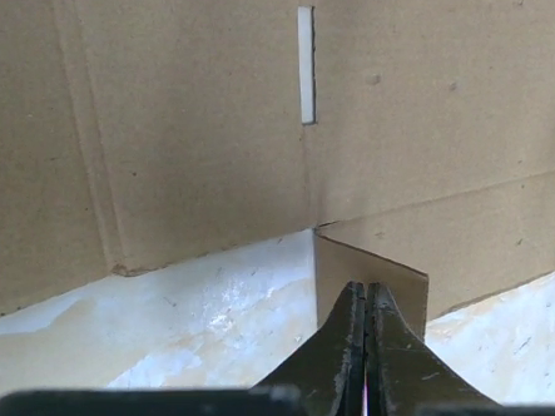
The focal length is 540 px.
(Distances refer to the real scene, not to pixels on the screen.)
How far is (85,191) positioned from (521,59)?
0.464ft

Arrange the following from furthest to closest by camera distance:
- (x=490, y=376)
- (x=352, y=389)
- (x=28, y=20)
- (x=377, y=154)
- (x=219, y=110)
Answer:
(x=490, y=376)
(x=377, y=154)
(x=219, y=110)
(x=28, y=20)
(x=352, y=389)

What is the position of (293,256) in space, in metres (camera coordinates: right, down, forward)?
(0.005, 0.014, 0.160)

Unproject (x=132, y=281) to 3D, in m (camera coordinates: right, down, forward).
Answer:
(-0.036, 0.018, 0.142)

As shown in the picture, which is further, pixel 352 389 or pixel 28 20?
pixel 28 20

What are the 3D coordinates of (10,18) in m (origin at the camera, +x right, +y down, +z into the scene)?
(-0.051, -0.037, 0.115)

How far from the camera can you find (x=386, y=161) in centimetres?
16.4

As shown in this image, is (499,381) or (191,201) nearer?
(191,201)

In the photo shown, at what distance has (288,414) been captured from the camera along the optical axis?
34 millimetres

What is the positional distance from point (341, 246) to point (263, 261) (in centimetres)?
2.3

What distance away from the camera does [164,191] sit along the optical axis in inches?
5.43

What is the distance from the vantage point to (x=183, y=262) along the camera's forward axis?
0.147 metres

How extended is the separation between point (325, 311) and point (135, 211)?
0.065 m

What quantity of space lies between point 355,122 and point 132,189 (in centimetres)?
6.3

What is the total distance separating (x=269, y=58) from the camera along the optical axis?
13.9 centimetres

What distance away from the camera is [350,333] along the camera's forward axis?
10.3cm

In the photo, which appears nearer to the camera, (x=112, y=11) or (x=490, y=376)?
(x=112, y=11)

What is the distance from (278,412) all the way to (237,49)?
11.4cm

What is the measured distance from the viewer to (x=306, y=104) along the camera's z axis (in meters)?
0.147

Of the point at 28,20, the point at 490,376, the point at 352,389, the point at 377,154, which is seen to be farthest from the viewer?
the point at 490,376

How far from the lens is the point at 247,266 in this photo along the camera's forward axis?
15.5 cm

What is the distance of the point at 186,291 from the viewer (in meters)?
0.149
